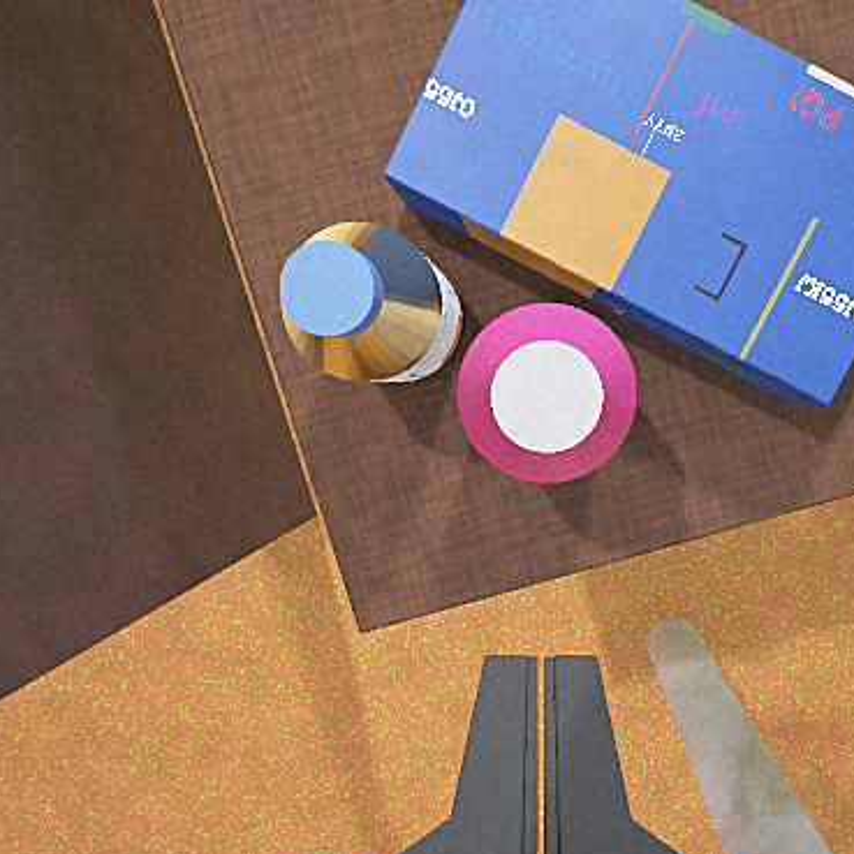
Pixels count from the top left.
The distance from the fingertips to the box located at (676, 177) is 9.8 inches.
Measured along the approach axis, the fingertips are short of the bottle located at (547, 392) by 3.9 inches.
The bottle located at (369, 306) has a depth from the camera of 9.1 inches.
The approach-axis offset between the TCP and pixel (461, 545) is 9.1 inches.
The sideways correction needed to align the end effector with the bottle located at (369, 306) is 2.1 inches left.
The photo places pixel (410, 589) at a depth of 14.6 inches.
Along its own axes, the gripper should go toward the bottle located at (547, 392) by 0.1 inches right and 0.6 inches up.
